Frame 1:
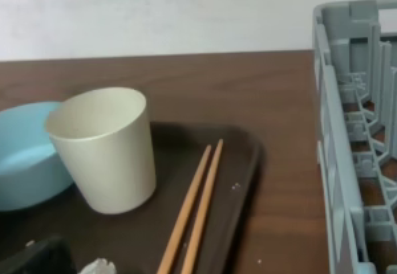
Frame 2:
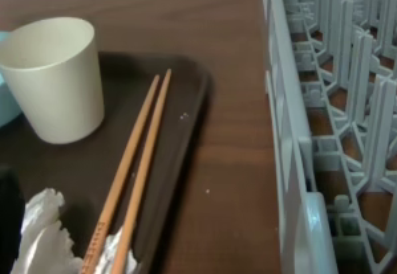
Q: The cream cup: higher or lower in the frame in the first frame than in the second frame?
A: Lower.
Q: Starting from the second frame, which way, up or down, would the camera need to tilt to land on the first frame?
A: Up.
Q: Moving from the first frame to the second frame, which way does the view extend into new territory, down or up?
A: Down.
